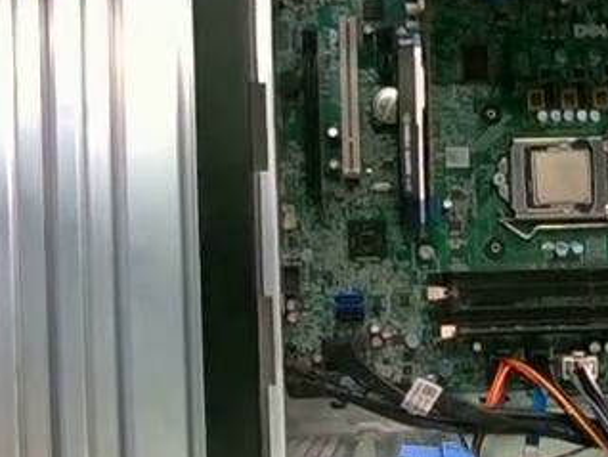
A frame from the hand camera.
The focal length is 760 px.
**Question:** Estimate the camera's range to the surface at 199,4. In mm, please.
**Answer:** About 284 mm

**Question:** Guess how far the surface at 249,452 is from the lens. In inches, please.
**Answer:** About 10.3 in

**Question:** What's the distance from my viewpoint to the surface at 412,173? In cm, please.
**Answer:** About 35.3 cm

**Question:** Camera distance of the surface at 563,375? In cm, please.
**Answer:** About 37.9 cm

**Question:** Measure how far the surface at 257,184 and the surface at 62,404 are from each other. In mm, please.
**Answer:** About 244 mm

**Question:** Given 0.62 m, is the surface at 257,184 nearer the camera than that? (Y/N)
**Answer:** Y

